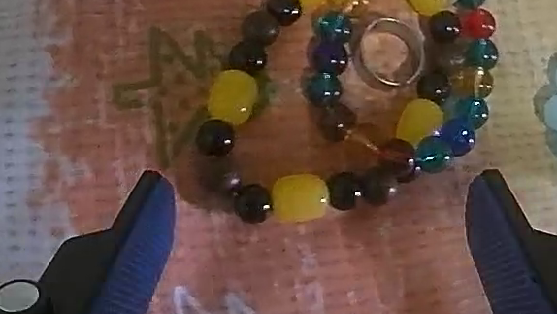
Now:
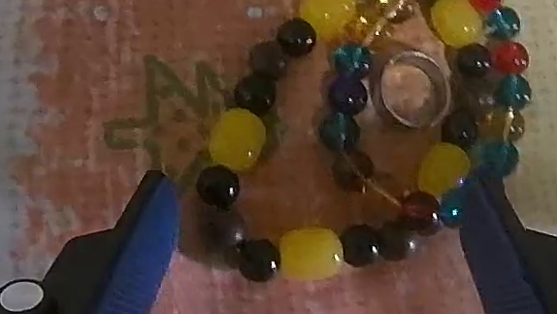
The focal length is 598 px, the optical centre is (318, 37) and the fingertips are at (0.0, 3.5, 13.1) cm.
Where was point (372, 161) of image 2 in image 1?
[354, 115]
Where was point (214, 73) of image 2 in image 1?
[211, 41]
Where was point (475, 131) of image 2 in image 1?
[448, 89]
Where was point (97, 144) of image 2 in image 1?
[107, 104]
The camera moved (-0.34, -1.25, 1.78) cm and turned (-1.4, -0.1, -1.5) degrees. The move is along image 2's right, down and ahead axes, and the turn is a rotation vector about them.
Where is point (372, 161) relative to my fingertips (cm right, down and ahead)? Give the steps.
Same point in image 1: (354, 115)
Lens distortion: small
With the camera's turn undone = (354, 115) rotated by (1.4, 0.1, 1.5) degrees = (353, 101)
Disparity in y = 101 − 161 = -60 px
Pixels from centre = 101 − 37 = 64 px
Depth = (focal length × move down − pixels from centre × move ahead) ÷ disparity = (598 × (-1.25) − 64 × 1.78) ÷ (-60) = (-747.5 − 113.92) ÷ (-60) = -861.42 ÷ (-60) = 14.4 cm
Right of the camera = (x − centre x) × depth ÷ focal length = (372 − 318) × 14.4 ÷ 598 = 1.3 cm
Down from the camera = (y − centre y) × depth ÷ focal length = (161 − 37) × 14.4 ÷ 598 = 3.0 cm
From the fingertips = (right, down, depth) − fingertips = (1.3, 3.0, 14.4) − (0.0, 3.5, 13.1) = (1.3, -0.5, 1.3) cm
Is that point where the fingertips would close? maybe
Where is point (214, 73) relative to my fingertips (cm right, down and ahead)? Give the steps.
Same point in image 1: (211, 41)
Lens distortion: small
With the camera's turn undone = (211, 41) rotated by (1.4, 0.1, 1.5) degrees = (212, 24)
Disparity in y = 24 − 73 = -49 px
Pixels from centre = 24 − 37 = -13 px
Depth = (focal length × move down − pixels from centre × move ahead) ÷ disparity = (598 × (-1.25) − (-13) × 1.78) ÷ (-49) = (-747.5 − (-23.14)) ÷ (-49) = -724.36 ÷ (-49) = 14.8 cm
Right of the camera = (x − centre x) × depth ÷ focal length = (214 − 318) × 14.8 ÷ 598 = -2.6 cm
Down from the camera = (y − centre y) × depth ÷ focal length = (73 − 37) × 14.8 ÷ 598 = 0.9 cm
From the fingertips = (right, down, depth) − fingertips = (-2.6, 0.9, 14.8) − (0.0, 3.5, 13.1) = (-2.6, -2.6, 1.7) cm
Is that point where the fingertips would close? no
